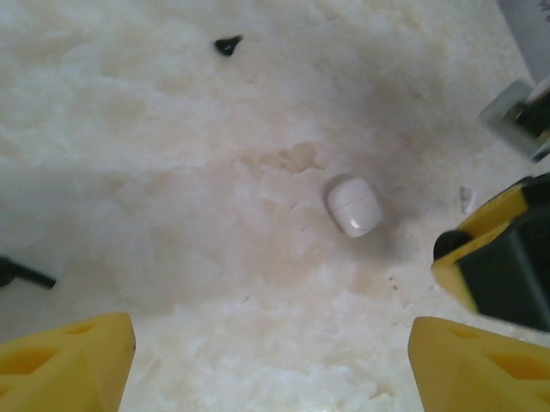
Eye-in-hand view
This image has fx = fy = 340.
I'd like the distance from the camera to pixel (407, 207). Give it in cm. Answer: ~33.4cm
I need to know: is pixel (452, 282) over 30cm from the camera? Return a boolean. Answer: false
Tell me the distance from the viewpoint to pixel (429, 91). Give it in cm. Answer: ~42.4cm
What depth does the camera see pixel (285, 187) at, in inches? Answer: ~10.6in
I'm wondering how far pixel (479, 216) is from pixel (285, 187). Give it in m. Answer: ~0.147m
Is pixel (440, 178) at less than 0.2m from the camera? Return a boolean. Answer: false
